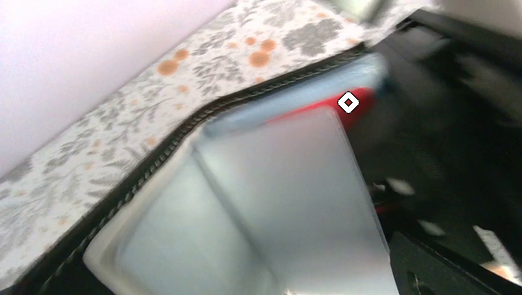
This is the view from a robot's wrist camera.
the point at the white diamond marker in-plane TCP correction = Right 2.6 centimeters, up 4.8 centimeters
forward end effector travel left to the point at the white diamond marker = 1.4 centimeters
